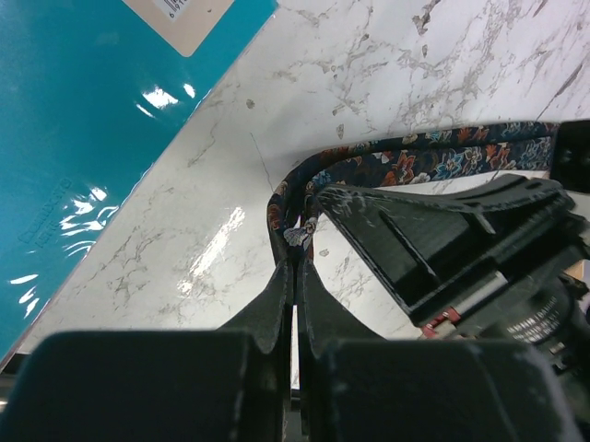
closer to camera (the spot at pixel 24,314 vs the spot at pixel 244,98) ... the spot at pixel 24,314
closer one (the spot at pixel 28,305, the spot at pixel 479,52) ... the spot at pixel 28,305
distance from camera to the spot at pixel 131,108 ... 133 mm
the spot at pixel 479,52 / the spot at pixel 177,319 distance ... 323 mm
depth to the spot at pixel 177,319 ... 250 mm
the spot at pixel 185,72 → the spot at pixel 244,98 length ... 68 mm
